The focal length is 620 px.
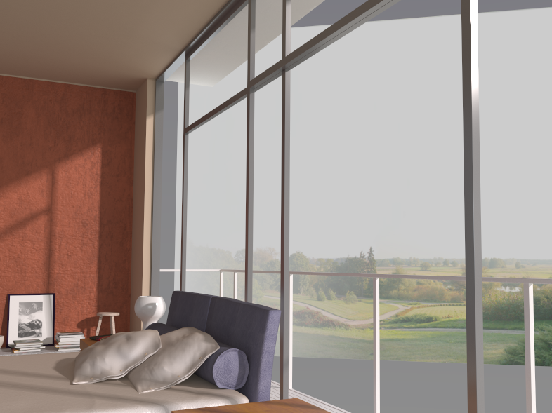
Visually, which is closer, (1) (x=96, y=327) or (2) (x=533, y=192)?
(1) (x=96, y=327)

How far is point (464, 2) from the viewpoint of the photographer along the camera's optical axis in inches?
93.3

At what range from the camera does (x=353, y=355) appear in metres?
22.7

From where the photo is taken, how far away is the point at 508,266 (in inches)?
849

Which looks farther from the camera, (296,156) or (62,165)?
(296,156)

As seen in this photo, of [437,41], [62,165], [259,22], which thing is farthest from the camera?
[437,41]

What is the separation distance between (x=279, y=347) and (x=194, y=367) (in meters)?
21.0

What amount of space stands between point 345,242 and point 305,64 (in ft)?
23.2

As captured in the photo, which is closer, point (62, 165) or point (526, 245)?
point (62, 165)

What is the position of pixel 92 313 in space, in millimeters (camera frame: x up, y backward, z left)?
(-1182, -6970, 2029)

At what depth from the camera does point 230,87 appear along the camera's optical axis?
24.9 metres

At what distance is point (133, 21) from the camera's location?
5.26m

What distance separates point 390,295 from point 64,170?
17.2 metres

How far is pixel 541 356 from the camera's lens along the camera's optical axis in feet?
68.9

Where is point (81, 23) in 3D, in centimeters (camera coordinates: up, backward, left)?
(154, -533, 163)

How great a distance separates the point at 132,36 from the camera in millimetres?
5616

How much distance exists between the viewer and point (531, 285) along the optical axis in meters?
2.99

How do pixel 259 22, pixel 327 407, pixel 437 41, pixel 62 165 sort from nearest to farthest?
pixel 327 407 → pixel 259 22 → pixel 62 165 → pixel 437 41

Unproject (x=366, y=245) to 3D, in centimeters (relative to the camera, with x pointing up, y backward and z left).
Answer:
(-146, -2291, -334)

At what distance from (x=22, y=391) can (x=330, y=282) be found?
20.6 meters

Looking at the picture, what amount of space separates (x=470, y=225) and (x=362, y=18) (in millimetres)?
1334

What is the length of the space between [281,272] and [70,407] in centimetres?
161

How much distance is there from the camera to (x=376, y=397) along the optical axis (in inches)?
162
